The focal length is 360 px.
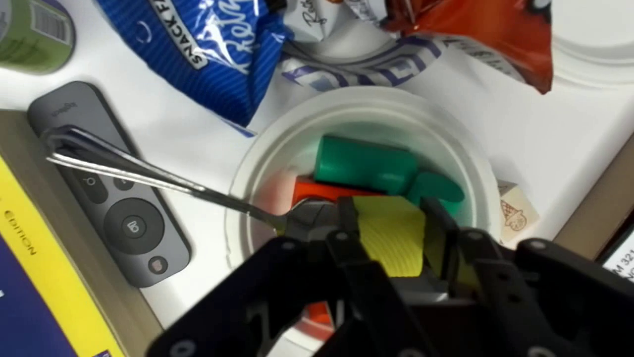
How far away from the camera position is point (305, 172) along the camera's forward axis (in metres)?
0.245

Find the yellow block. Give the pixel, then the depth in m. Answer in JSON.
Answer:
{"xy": [392, 240], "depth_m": 0.155}

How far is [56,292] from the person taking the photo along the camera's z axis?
0.210 meters

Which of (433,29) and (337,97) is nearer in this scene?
(433,29)

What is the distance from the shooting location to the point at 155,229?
246mm

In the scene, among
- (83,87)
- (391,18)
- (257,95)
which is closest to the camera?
(391,18)

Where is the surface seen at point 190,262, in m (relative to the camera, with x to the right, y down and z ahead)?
(-0.091, 0.058, 0.257)

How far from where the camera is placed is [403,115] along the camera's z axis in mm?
207

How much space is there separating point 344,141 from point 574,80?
6.40 inches

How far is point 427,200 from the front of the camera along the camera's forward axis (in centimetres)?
15.8

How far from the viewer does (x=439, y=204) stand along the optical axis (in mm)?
154

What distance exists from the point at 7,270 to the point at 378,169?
220 mm

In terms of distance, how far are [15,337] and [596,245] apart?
363mm

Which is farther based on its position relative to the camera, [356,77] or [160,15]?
[356,77]

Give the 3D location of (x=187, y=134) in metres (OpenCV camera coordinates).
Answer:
(-0.088, -0.030, 0.243)

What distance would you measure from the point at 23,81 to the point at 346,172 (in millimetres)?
214

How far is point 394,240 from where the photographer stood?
6.10 inches

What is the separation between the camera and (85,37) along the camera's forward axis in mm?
231
